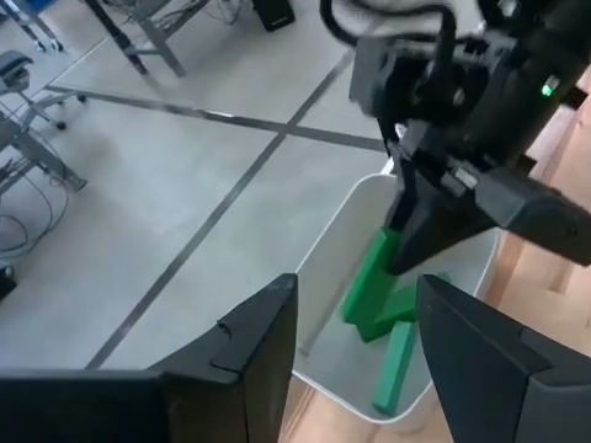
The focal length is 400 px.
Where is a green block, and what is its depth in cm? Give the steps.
Location: (403, 334)
Edge pixels: (382, 413), (407, 323)
Size in pixels = sqrt((407 - 382)^2 + (413 - 323)^2) = 93 px
True size: about 7.4 cm
Distance = focal length * true size / size in pixels = 400 * 7.4 / 93 = 31.8 cm
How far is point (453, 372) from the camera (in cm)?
8.4
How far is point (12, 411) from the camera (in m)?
0.04
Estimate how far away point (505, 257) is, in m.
0.38
